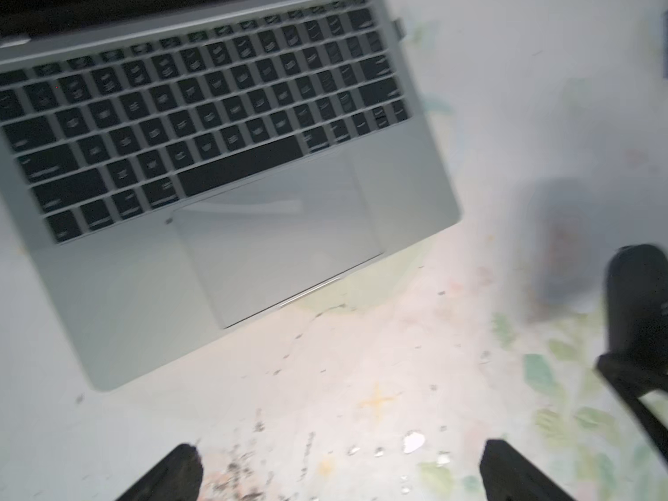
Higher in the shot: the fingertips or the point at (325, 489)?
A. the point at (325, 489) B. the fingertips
B.
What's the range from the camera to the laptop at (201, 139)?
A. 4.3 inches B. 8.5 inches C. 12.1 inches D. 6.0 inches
B.
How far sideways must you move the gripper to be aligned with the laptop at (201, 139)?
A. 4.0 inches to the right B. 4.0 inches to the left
B.
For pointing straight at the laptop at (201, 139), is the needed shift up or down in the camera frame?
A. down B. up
B.
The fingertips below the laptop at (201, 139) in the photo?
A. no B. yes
B.
